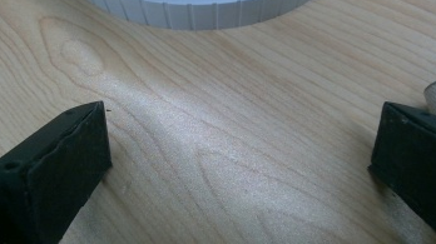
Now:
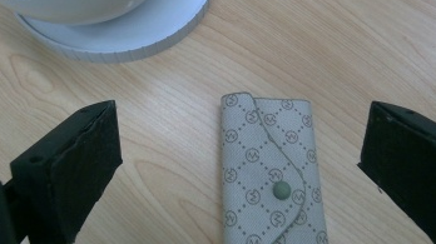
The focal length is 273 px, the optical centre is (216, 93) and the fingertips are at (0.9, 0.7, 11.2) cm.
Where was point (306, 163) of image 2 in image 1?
out of view
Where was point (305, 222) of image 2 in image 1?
out of view
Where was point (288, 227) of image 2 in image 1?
out of view
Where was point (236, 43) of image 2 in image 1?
[406, 2]
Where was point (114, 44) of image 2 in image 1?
out of view
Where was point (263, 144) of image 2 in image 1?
out of view
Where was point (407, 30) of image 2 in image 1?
out of view
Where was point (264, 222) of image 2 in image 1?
out of view
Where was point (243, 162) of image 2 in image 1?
out of view
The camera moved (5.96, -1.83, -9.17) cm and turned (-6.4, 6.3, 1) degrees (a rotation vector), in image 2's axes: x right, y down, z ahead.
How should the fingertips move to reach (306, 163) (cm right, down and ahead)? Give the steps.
Same point in image 1: out of view, so can't triangulate
Depth by eye: about 17.3 cm
Right of the camera = (x - centre x) * depth / focal length = (306 - 216) * 17.3 / 273 = 5.7 cm
Down from the camera = (y - centre y) * depth / focal length = (163 - 93) * 17.3 / 273 = 4.4 cm
Offset = (right, down, depth) - fingertips = (5.7, 4.4, 17.3) - (0.9, 0.7, 11.2) = (4.8, 3.7, 6.1) cm
Between the fingers? no
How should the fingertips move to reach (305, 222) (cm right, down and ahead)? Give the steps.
Same point in image 1: out of view, so can't triangulate
Depth by eye: about 15.9 cm
Right of the camera = (x - centre x) * depth / focal length = (305 - 216) * 15.9 / 273 = 5.2 cm
Down from the camera = (y - centre y) * depth / focal length = (222 - 93) * 15.9 / 273 = 7.5 cm
Offset = (right, down, depth) - fingertips = (5.2, 7.5, 15.9) - (0.9, 0.7, 11.2) = (4.3, 6.8, 4.7) cm
Between the fingers? no
